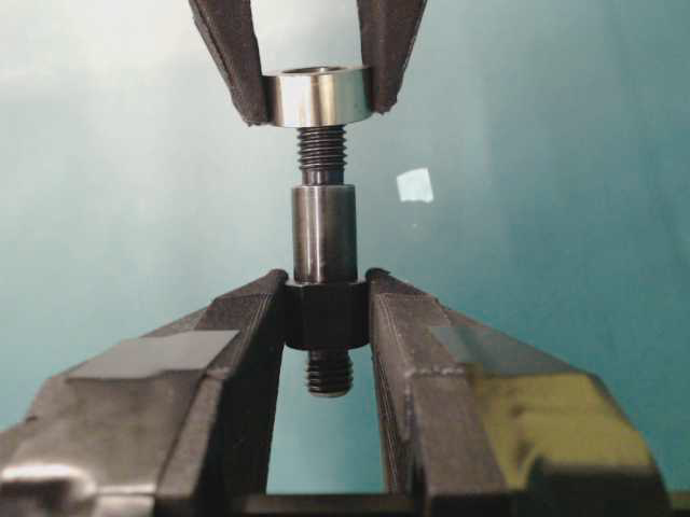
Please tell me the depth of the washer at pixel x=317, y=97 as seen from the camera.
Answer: 0.133 m
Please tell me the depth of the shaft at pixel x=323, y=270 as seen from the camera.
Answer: 0.145 m
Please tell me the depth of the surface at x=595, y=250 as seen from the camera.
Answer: 0.219 m
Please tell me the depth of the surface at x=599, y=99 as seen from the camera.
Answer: 0.224 m
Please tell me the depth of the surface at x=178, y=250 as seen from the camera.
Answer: 0.239 m
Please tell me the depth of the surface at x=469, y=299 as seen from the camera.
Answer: 0.224 m
